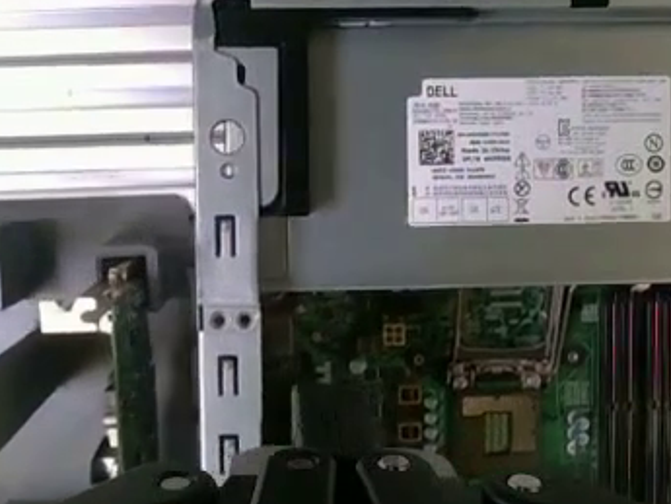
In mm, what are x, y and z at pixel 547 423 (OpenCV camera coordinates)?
(102, 83, 388)

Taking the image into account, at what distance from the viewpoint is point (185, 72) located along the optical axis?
365mm

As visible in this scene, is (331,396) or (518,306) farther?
(518,306)

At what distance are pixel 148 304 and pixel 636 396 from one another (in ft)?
0.776

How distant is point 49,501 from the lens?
37.4 cm

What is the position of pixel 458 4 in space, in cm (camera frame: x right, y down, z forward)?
(3.4, -6.8, 21.0)

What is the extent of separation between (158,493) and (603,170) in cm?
17.0

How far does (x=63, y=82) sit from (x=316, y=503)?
308 millimetres

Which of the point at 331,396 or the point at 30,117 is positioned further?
the point at 30,117

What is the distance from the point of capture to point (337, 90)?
0.220 metres

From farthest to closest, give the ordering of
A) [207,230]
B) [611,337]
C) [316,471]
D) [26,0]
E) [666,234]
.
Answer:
[611,337]
[26,0]
[666,234]
[207,230]
[316,471]

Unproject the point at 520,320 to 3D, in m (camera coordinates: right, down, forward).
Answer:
(0.088, 0.032, 0.381)

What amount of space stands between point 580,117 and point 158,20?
21.8 cm

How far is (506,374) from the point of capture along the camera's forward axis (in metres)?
0.381

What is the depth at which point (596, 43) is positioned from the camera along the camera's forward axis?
225mm

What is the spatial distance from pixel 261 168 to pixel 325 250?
0.109ft

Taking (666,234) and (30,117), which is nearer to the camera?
(666,234)

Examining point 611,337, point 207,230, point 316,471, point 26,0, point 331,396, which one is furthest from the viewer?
point 611,337

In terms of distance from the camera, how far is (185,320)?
0.375m

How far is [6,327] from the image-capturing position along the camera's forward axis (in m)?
0.364

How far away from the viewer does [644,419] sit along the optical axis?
1.270ft

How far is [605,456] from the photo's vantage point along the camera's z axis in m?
0.391
